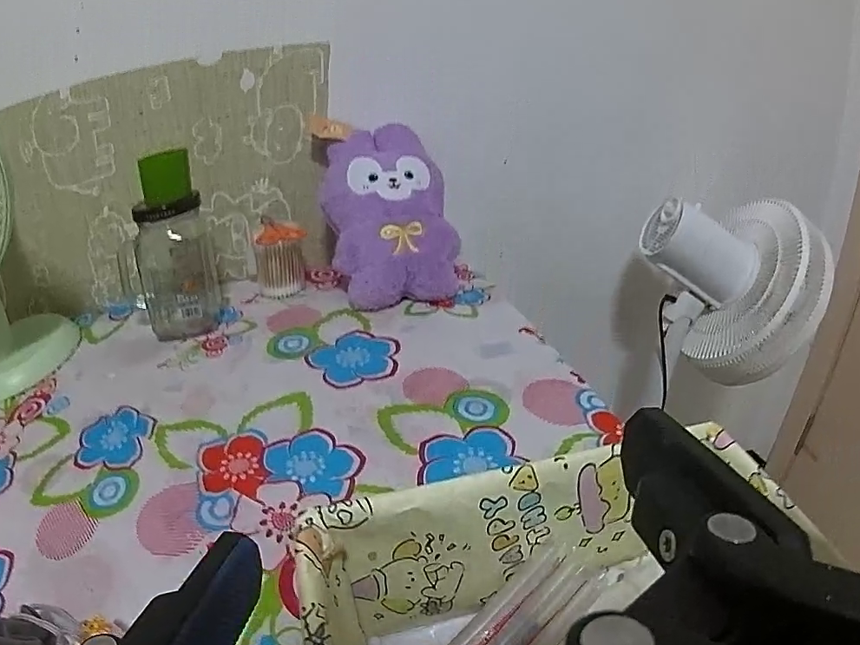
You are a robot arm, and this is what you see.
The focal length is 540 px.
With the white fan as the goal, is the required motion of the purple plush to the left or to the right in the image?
Right.
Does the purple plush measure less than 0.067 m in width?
No.
